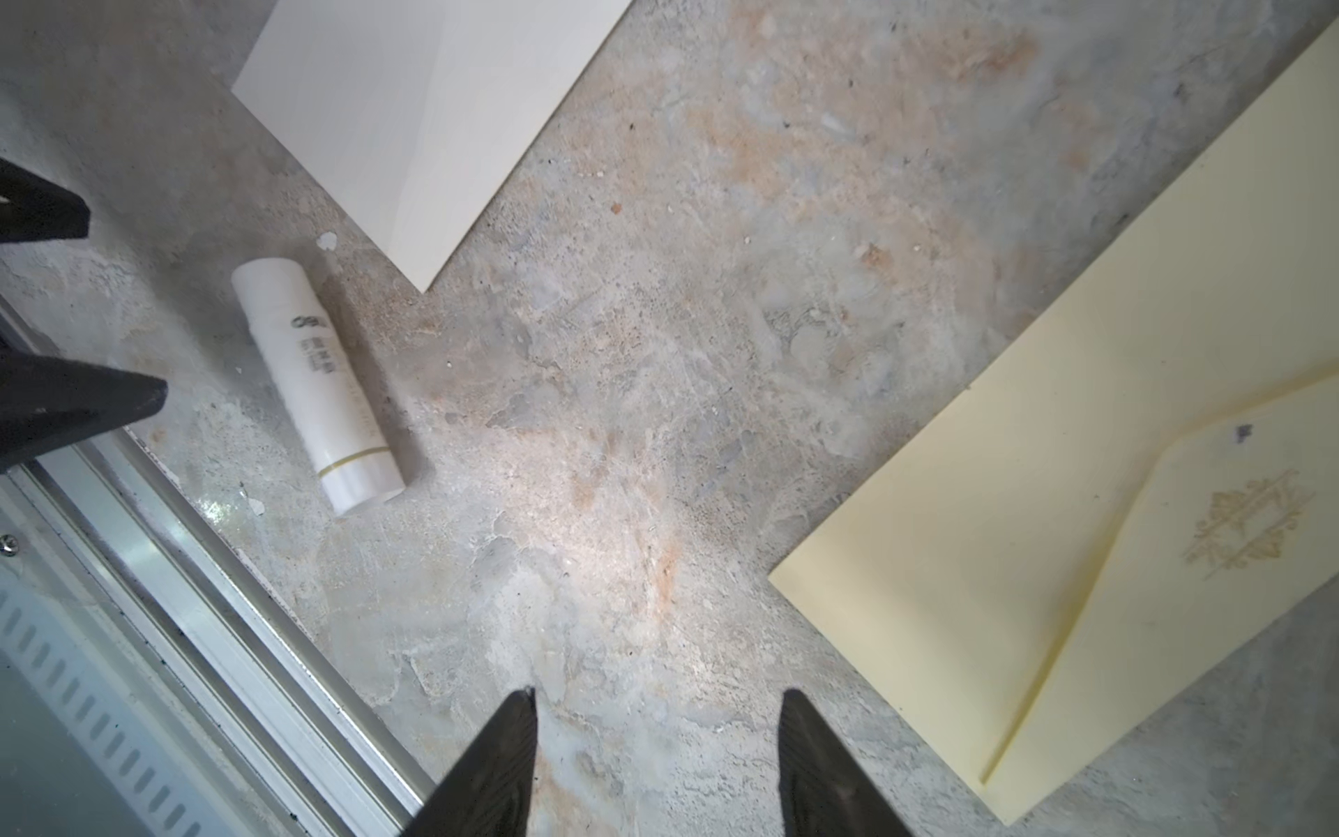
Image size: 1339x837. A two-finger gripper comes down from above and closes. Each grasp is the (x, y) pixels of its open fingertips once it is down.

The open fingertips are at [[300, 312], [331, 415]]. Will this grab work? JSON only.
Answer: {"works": false, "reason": "too_narrow"}

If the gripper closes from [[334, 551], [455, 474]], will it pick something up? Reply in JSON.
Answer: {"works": false, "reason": "slips"}

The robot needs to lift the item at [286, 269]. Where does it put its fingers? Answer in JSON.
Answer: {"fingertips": [[273, 429], [392, 353]]}

